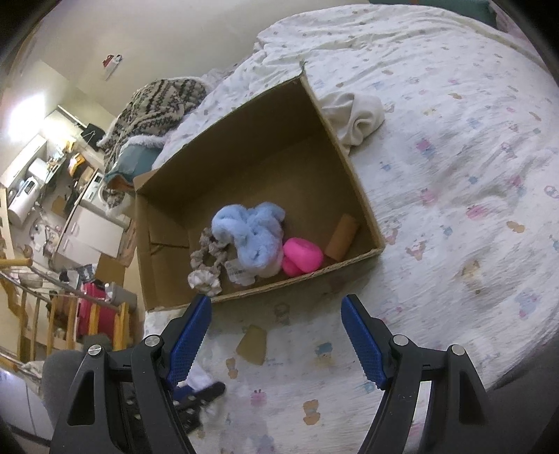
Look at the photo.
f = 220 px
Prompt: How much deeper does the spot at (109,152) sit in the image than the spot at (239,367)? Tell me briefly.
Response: 26.2 inches more distance.

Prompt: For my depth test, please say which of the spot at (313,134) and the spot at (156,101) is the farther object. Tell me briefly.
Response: The spot at (156,101).

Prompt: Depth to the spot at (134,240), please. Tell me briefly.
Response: The depth is 80.3 inches.

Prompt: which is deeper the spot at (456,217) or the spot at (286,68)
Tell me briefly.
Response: The spot at (286,68) lies farther out.

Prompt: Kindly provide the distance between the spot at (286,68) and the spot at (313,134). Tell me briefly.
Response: Around 23.6 inches, point to point.

